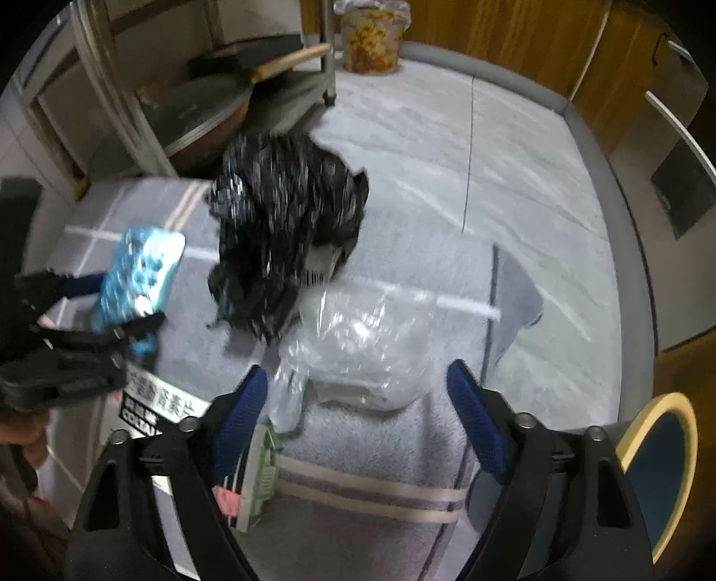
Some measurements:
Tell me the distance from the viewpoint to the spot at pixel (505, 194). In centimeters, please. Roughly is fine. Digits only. 53
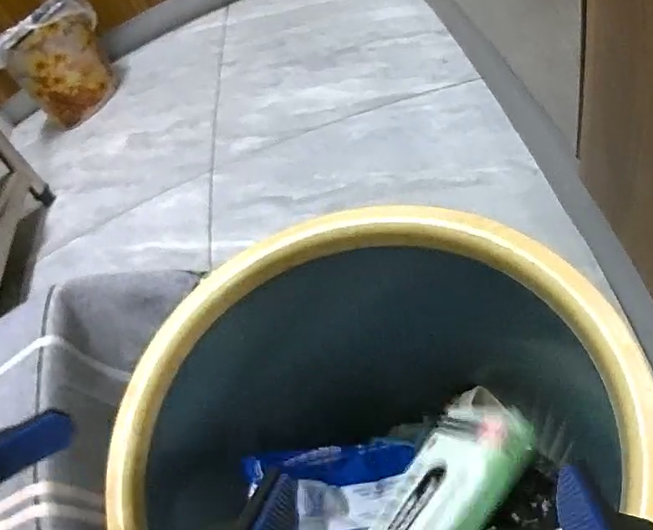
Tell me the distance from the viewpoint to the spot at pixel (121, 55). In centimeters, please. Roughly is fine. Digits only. 134
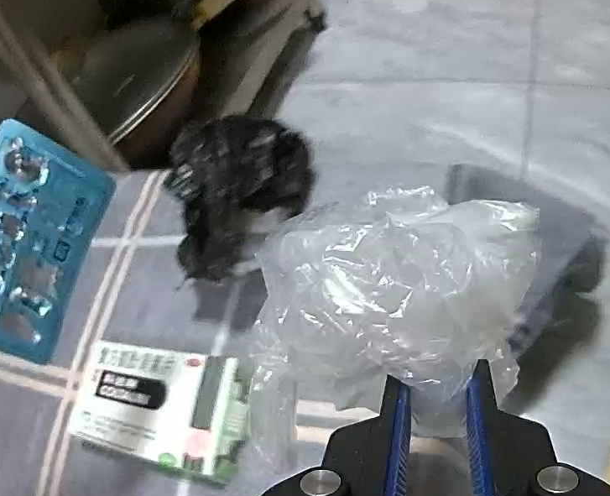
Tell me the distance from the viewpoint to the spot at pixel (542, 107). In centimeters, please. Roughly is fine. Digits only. 65
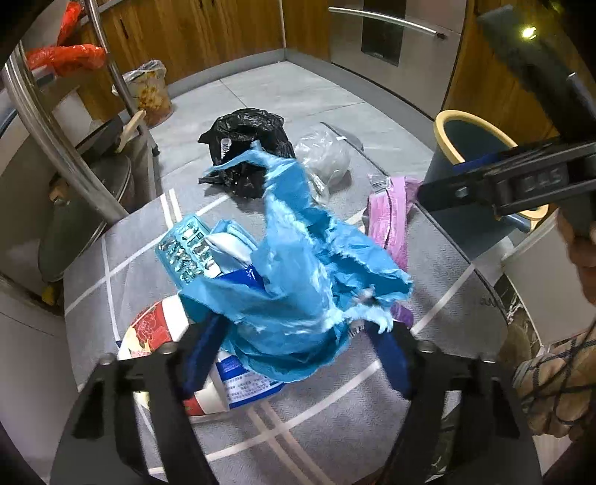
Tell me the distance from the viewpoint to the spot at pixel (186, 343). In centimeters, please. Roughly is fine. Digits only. 7
